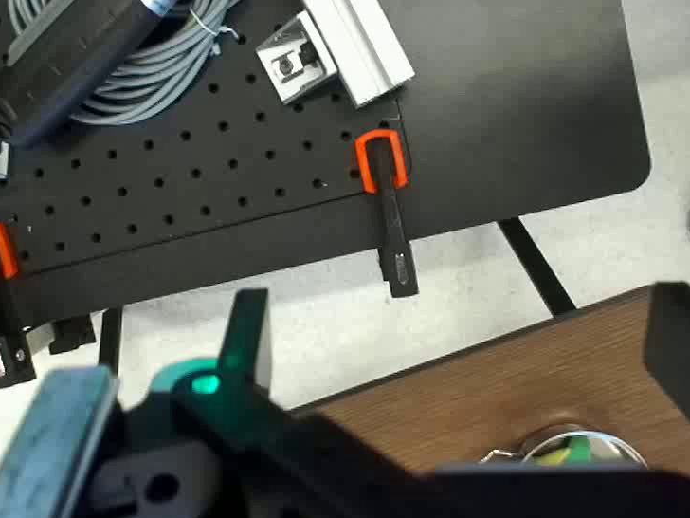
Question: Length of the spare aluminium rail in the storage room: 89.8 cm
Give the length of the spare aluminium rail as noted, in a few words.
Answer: 89.8 cm

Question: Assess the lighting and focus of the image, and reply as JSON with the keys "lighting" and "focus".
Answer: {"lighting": "bright indoor light", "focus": "slightly soft, with the nearest parts blurred"}

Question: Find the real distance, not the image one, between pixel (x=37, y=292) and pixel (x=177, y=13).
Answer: 21.7 cm.

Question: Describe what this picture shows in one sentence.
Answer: A robot gripper's camera looks down on a black table with a perforated board, coiled grey cable, a metal bracket and orange-tipped clamps, next to a brown wood-grain surface holding a round container.

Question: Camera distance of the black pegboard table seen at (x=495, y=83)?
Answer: 46.2 cm.

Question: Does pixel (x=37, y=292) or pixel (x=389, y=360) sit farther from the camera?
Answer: Pixel (x=389, y=360).

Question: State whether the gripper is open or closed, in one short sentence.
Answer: The gripper is open.

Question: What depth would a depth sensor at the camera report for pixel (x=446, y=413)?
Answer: 50.1 cm.

